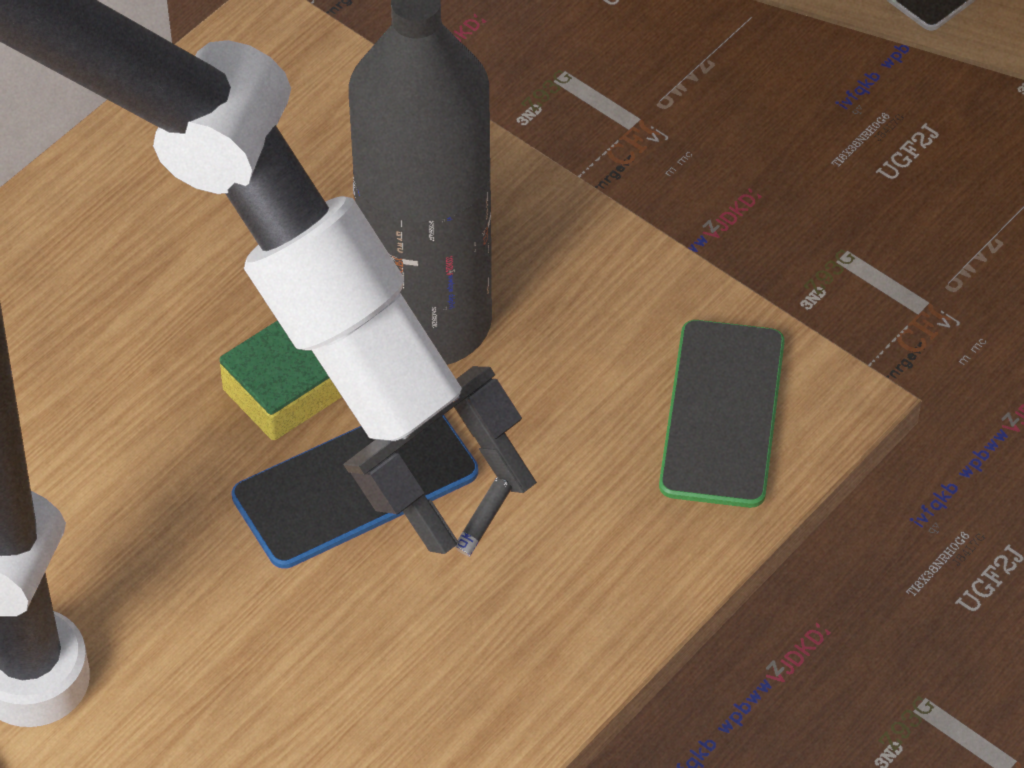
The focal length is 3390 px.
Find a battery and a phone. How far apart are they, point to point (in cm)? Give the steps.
Battery: at (483, 516), depth ≈ 180.9 cm
Phone: at (722, 414), depth ≈ 224.0 cm
Difference in the image plane ≈ 16.2 cm
Depth difference = 224.0 − 180.9 = 43.1 cm
Distance = √(difference in the image plane² + depth difference²) = √(16.2² + 43.1²) = 46.0 cm
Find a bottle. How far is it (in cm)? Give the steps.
Location: (428, 171)
Edges: (354, 183), (490, 181)
Size in the image = √((490 − 354)² + (183 − 181)²) = 136 px
Real size ≈ 8.6 cm
Depth = focal length × real size / size in the image = 3390 × 8.6 / 136 = 214.4 cm
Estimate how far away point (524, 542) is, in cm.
219.0
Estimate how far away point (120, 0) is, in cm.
259.1
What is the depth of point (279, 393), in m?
2.217
